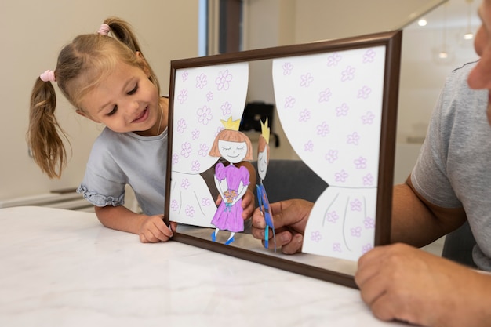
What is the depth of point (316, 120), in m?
0.48
